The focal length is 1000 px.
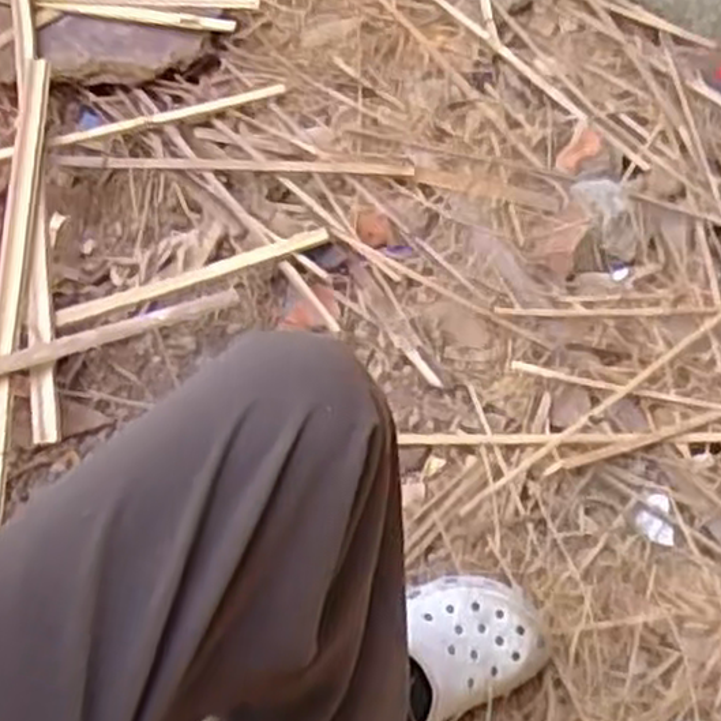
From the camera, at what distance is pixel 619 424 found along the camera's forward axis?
107.5 centimetres

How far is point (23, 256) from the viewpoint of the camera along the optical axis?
3.479ft

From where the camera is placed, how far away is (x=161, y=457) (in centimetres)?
53.9

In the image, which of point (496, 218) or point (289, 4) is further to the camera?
point (289, 4)

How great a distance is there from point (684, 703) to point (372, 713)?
34.4 cm

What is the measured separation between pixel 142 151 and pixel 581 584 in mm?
712

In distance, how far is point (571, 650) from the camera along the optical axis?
94.0 centimetres

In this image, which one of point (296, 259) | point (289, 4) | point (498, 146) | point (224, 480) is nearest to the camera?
point (224, 480)

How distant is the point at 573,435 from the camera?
1064mm

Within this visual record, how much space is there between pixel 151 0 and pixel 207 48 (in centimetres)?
10.7

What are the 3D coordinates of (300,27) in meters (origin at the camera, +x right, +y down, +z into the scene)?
(-0.083, -0.466, 1.366)

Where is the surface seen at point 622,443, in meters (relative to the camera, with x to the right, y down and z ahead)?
(0.270, 0.085, 1.067)

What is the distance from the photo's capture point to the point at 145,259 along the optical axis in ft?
3.813

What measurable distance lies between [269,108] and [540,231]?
0.371m

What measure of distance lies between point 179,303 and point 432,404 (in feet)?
0.961

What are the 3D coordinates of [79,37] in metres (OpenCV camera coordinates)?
(-0.367, -0.423, 1.255)

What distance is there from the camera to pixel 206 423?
21.13 inches

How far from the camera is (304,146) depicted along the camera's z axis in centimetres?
121.9

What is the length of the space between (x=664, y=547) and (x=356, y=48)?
2.489 feet

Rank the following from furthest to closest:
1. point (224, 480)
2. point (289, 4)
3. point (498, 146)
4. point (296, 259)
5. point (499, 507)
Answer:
point (289, 4) > point (498, 146) > point (296, 259) > point (499, 507) > point (224, 480)

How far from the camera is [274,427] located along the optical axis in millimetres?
530

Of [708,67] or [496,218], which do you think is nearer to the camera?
[496,218]

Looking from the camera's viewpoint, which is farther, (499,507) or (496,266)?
(496,266)
